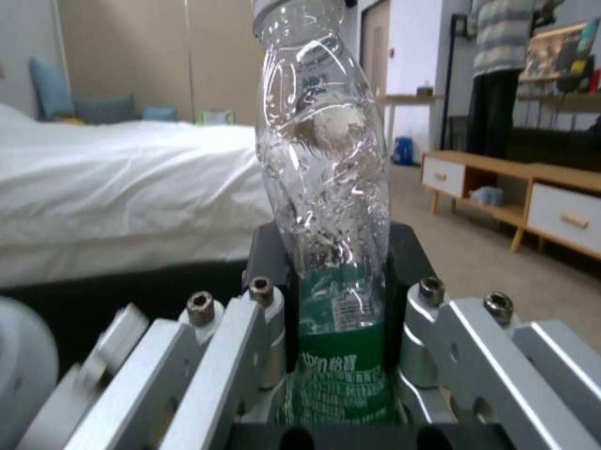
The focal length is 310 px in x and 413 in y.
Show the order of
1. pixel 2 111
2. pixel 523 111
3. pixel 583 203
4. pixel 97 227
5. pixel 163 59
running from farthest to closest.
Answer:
pixel 163 59 > pixel 523 111 > pixel 2 111 > pixel 583 203 > pixel 97 227

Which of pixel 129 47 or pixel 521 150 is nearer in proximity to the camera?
pixel 521 150

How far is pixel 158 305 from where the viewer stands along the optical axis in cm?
82.1

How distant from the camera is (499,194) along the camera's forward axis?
2.046 m

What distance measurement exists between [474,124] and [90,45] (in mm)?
4090

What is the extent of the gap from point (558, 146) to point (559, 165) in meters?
0.092

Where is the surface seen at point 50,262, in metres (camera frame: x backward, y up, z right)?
(-0.728, -0.064, -0.605)

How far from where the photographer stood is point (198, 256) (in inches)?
32.70

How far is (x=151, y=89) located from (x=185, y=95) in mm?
386

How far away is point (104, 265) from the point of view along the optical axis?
765 millimetres

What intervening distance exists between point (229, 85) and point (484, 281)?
3371 mm

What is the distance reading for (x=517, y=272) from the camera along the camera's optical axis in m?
1.645

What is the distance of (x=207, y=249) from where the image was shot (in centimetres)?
83.4

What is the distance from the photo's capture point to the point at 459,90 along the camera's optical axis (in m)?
4.065

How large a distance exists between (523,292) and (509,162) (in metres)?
0.867

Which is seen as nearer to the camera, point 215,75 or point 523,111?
point 523,111

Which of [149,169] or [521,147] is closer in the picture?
[149,169]

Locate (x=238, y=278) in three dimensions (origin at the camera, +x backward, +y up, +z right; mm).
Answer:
(-868, -110, -178)

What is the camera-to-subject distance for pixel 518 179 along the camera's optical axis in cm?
198.4

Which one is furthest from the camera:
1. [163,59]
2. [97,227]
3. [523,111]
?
[163,59]

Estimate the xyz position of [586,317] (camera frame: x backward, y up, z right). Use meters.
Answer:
(-1.289, -0.286, 1.209)

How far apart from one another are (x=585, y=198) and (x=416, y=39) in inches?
134.16

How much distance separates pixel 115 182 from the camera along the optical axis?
2.406 ft
